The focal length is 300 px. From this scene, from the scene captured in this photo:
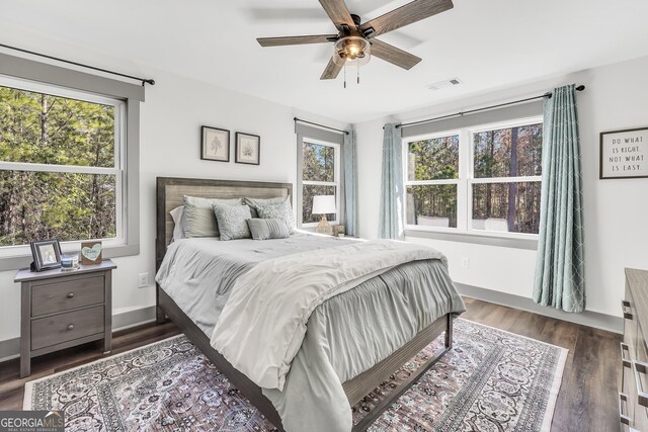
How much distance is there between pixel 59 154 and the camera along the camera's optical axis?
2.52 metres

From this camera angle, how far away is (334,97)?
146 inches

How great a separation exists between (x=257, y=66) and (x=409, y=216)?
284 cm

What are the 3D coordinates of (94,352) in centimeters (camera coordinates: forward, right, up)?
(233, -178, -106)

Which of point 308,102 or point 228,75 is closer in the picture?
point 228,75

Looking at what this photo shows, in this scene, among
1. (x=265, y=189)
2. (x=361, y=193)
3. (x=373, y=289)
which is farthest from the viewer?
(x=361, y=193)

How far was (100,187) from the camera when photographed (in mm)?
2738

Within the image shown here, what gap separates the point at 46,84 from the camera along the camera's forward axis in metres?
2.40

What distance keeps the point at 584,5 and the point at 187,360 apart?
3.62 m

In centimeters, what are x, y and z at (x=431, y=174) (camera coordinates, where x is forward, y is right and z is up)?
(418, 150, 58)

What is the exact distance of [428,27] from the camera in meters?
2.20

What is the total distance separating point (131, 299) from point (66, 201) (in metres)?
1.02

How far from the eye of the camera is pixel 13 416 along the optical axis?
1490 mm

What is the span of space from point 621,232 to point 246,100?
406 cm

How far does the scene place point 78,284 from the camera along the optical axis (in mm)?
2205

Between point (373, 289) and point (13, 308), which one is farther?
point (13, 308)

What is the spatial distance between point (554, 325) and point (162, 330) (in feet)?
12.3

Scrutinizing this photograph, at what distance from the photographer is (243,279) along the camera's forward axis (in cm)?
165

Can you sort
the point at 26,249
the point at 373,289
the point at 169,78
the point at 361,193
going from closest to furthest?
the point at 373,289, the point at 26,249, the point at 169,78, the point at 361,193

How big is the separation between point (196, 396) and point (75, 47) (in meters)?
2.89

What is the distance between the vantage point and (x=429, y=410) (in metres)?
1.73

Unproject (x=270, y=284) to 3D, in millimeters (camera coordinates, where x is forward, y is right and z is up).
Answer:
(1480, -262, -340)
